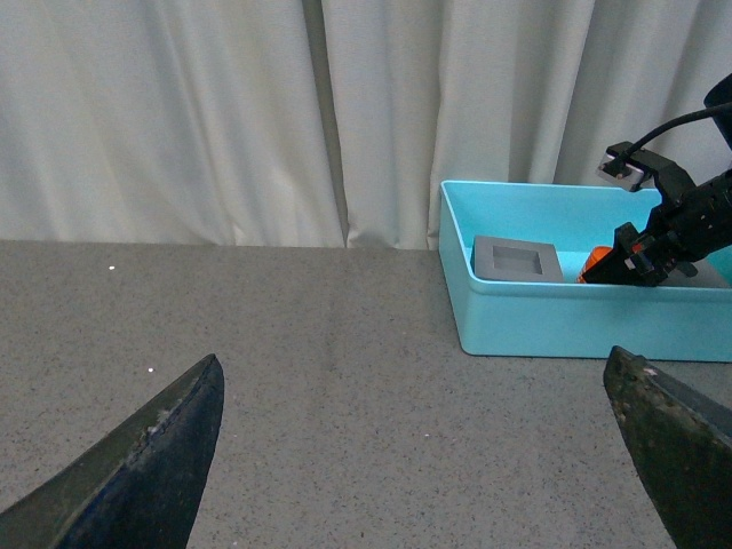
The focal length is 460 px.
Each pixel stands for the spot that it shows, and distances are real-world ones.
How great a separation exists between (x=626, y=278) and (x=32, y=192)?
736 millimetres

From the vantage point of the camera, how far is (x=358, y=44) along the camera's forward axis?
0.498m

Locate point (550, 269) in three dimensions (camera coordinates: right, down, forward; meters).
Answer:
(0.194, -0.013, 0.476)

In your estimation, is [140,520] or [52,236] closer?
[140,520]

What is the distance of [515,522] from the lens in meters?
0.337

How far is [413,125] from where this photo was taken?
1.916ft

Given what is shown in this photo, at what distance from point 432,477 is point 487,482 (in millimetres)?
44

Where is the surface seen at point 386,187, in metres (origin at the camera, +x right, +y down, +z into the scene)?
(0.027, -0.125, 0.606)

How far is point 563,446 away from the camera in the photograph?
1.289 feet

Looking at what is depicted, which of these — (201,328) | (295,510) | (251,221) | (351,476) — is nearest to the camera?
(295,510)

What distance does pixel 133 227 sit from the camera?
649 millimetres

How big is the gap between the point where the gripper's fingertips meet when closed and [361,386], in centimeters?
35.4

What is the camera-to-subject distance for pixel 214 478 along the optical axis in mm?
360

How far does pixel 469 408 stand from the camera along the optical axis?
42.6cm

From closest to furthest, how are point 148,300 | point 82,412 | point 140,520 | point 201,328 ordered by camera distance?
point 140,520 → point 82,412 → point 201,328 → point 148,300

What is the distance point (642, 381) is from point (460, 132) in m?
0.529

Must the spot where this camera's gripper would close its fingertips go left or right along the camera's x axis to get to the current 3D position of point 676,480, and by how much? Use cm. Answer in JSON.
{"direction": "right", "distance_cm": 4.5}

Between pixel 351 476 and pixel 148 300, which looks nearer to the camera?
pixel 351 476

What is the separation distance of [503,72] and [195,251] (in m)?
0.469

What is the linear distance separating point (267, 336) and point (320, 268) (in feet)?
0.493

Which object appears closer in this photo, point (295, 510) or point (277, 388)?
point (295, 510)

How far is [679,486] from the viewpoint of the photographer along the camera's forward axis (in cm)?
7.9

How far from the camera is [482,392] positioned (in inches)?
17.44

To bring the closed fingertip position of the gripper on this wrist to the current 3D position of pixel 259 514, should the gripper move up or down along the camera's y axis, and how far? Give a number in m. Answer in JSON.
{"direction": "down", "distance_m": 0.155}

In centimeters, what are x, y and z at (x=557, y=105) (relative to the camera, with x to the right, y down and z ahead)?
(23.5, -21.5, 55.4)

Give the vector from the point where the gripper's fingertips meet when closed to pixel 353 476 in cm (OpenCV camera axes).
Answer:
(-1.9, 13.8, 26.3)

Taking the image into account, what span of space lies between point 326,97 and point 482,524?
48.0 centimetres
